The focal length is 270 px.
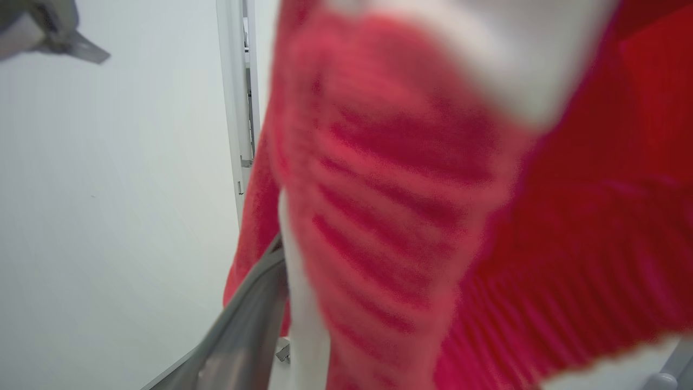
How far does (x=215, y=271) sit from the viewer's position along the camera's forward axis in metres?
0.660

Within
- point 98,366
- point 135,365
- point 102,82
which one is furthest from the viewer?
point 135,365

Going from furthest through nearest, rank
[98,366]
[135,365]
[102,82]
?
[135,365] > [98,366] > [102,82]

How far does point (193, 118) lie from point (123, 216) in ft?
0.731

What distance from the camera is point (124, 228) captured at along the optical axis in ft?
1.510

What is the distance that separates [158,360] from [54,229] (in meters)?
0.372

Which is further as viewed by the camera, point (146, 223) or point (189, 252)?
point (189, 252)

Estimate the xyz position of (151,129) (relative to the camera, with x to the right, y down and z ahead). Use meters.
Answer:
(-0.349, -0.116, 0.463)

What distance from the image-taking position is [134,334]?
0.511m

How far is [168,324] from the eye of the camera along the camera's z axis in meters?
0.572

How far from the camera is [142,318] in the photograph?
518mm

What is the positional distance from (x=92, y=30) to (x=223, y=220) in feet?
1.399

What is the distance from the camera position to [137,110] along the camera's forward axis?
435 mm

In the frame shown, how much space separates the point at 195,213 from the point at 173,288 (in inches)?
6.73

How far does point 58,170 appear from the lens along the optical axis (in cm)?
36.3

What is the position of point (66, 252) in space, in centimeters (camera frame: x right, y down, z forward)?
(-43.8, 9.1, 39.1)

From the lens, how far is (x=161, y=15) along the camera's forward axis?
432 millimetres

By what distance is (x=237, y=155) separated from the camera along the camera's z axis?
64.9cm

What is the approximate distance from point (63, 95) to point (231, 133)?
30.3 centimetres

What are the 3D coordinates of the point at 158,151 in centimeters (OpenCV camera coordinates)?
(-35.0, -7.9, 48.4)

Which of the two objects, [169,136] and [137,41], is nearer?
[137,41]

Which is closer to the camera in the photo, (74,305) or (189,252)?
(74,305)

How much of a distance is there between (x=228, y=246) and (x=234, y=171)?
0.195 m
